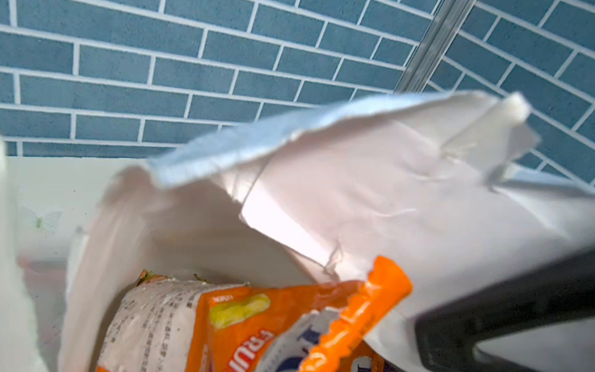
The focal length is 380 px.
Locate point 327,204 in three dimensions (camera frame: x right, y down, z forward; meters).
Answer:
(0.007, 0.005, 0.102)

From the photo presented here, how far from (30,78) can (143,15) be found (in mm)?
145

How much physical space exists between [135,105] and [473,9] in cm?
57.3

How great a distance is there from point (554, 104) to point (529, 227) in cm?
64.4

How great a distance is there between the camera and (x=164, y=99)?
524 millimetres

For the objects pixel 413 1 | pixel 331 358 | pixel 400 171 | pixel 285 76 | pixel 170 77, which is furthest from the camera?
pixel 413 1

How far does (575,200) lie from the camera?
0.093 meters

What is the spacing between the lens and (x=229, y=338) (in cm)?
9.7

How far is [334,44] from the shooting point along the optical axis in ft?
2.122

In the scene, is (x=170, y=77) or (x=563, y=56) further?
(x=563, y=56)

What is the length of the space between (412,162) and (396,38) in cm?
67.8

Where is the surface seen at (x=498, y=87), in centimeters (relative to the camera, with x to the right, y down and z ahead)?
(31.2, -14.0, 70.2)

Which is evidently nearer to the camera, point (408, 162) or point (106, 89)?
point (408, 162)

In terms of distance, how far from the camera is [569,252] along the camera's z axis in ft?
0.310

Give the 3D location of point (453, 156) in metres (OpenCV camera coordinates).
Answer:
(0.034, -0.005, 0.095)

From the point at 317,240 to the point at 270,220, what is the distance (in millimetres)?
16

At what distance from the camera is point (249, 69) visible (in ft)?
1.897

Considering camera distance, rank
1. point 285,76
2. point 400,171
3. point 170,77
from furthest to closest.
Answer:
point 285,76 → point 170,77 → point 400,171

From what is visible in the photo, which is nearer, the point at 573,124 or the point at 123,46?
the point at 123,46

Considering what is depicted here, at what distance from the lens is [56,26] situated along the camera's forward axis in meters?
0.399

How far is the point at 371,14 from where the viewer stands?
0.656 m

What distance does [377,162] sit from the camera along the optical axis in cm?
9.5

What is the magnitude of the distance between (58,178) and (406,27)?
59.5 cm
